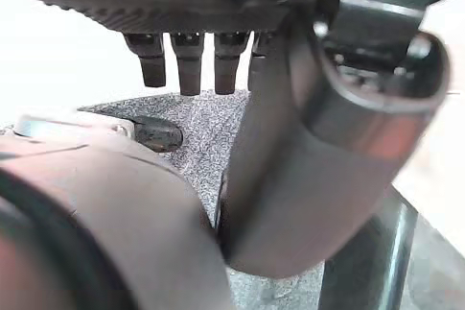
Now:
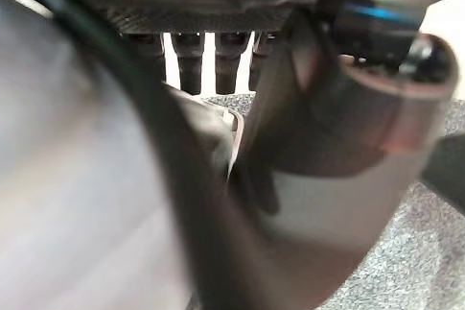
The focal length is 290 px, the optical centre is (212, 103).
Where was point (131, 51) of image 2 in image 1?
on the gripper
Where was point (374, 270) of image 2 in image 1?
hidden
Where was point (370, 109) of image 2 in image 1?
on the gripper
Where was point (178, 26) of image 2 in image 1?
on the gripper
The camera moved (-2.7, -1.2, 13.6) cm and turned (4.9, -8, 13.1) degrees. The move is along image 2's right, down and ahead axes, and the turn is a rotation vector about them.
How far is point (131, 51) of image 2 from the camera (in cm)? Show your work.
In image 1: it moves with the camera, so can't triangulate
Depth ≈ 7.0 cm
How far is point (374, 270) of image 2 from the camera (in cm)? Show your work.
In image 1: hidden, so can't triangulate
Depth ≈ 46.5 cm
